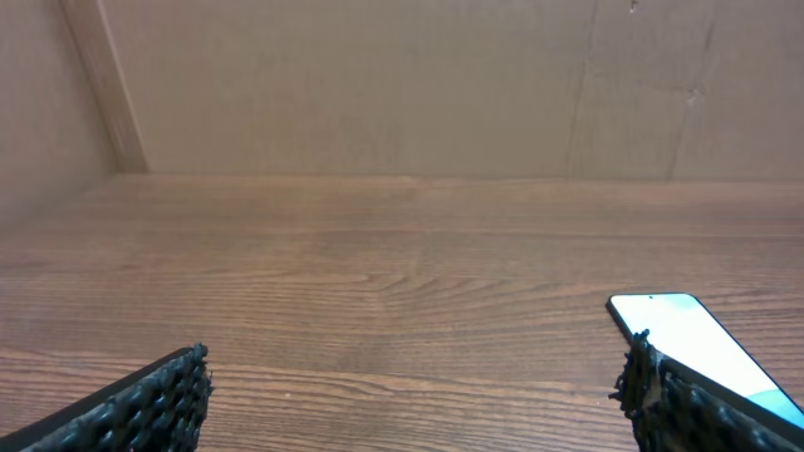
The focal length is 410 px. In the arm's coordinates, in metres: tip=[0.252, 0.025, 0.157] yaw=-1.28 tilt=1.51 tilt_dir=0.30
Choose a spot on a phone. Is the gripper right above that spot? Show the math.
Phone: at (687, 337)
Where the gripper would land: below the picture
Gap right in the picture ≈ 0.215 m
Gap up in the picture ≈ 0.164 m
Picture right, in the arm's axes = (cos(yaw), sin(yaw)) = (cos(-1.28), sin(-1.28)) = (0.287, -0.958)
Picture up, in the arm's axes = (-sin(yaw), cos(yaw)) = (0.958, 0.287)
Move = gap right × picture right + gap up × picture up = 0.215 × (0.287, -0.958) + 0.164 × (0.958, 0.287) = (0.219, -0.159) m
New position = tip + move = (0.252, 0.025) + (0.219, -0.159) = (0.471, -0.134) m
Distance to move = √(0.219² + (-0.159)²) = 0.271 m
Lined up (within 0.02 m)? 0.271 ≥ 0.02, so no
